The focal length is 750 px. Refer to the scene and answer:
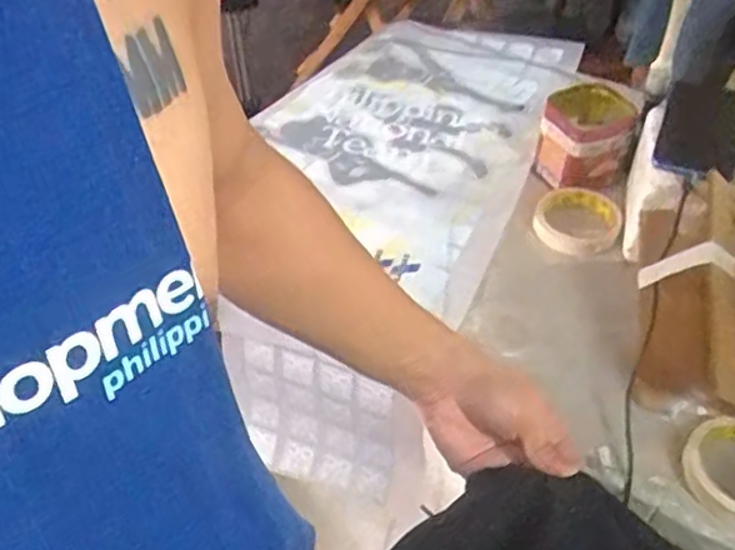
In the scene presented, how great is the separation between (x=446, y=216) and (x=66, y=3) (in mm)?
694

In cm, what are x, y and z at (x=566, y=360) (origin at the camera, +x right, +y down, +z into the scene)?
(18.8, 8.1, 71.0)

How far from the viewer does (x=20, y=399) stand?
202mm

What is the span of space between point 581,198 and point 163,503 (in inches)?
28.32

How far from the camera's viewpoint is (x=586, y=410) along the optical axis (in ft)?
2.196

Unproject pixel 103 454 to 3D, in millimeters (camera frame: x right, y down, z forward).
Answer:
(-82, 56, 235)

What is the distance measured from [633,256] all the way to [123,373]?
0.672 meters

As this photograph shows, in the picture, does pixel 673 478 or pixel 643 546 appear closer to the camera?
pixel 643 546

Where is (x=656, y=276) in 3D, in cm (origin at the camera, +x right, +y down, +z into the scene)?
(26.5, 0.2, 69.1)

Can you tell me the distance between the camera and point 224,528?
305 millimetres

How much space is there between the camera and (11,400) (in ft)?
0.658

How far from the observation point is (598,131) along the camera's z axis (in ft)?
3.013

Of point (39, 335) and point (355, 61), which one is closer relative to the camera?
point (39, 335)

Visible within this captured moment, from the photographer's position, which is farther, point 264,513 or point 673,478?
point 673,478

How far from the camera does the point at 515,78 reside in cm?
110.8

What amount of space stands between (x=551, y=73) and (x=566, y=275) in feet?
1.323

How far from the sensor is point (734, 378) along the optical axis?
653 millimetres

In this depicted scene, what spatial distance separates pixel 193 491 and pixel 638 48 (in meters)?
1.793

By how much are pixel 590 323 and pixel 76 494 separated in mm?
611

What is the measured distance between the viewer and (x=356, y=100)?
1027mm

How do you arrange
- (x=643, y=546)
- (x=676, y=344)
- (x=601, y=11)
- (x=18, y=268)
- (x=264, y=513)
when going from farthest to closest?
(x=601, y=11) > (x=676, y=344) > (x=643, y=546) > (x=264, y=513) > (x=18, y=268)

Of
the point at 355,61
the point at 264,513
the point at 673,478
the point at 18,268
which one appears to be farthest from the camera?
the point at 355,61

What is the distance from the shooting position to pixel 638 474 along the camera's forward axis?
63.7 centimetres
